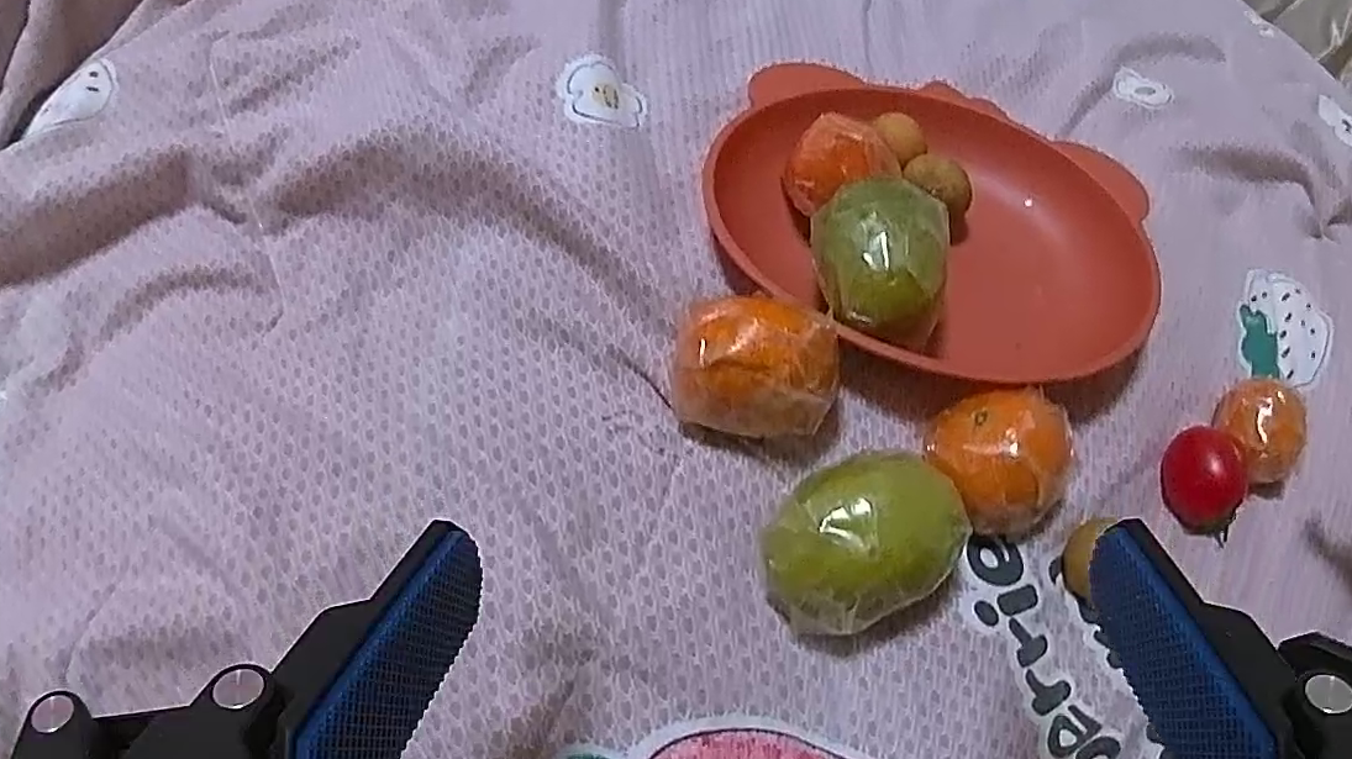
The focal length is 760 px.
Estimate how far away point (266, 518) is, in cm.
14.3
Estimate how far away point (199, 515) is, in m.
0.139
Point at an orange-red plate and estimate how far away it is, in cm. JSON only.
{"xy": [1039, 277], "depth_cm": 26.3}
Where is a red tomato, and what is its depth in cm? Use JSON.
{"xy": [1200, 475], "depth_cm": 21.5}
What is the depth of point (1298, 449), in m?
0.218
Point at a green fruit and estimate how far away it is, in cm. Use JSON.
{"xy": [859, 562], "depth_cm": 16.6}
